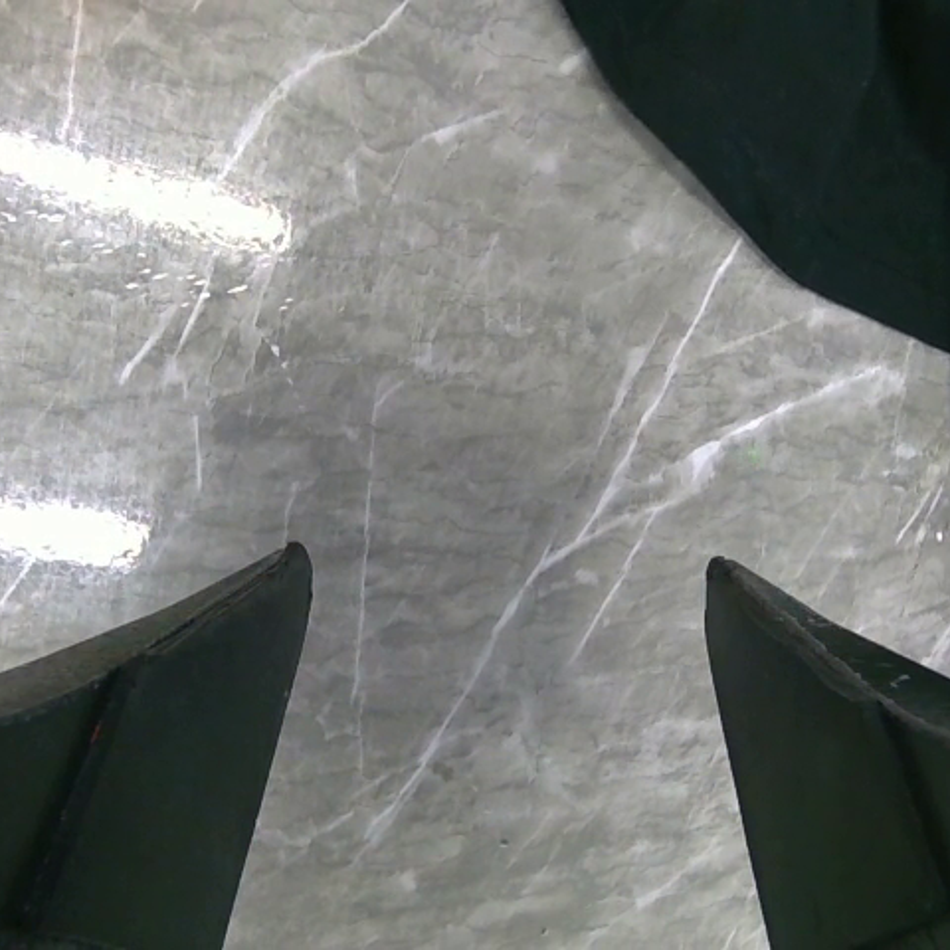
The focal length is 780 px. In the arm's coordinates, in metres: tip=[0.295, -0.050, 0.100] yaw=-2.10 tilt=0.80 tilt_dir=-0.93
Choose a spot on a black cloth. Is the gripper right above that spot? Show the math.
Black cloth: pixel (949, 167)
Spot straight below the gripper: (405, 493)
Error right in the picture ≈ 0.196 m
Error up in the picture ≈ 0.110 m
Picture right, in the arm's axes = (cos(yaw), sin(yaw)) = (cos(-2.10), sin(-2.10)) = (-0.505, -0.863)
Picture up, in the arm's axes = (-sin(yaw), cos(yaw)) = (0.863, -0.505)
Move = error right * picture right + error up * picture up = 0.196 * (-0.505, -0.863) + 0.110 * (0.863, -0.505) = (-0.004, -0.225) m
Goal = tip + move = (0.295, -0.050) + (-0.004, -0.225) = (0.291, -0.275) m
Distance to move = sqrt((-0.004)^2 + (-0.225)^2) = 0.225 m
Lined up (within 0.02 m)? 0.225 >= 0.02, so no
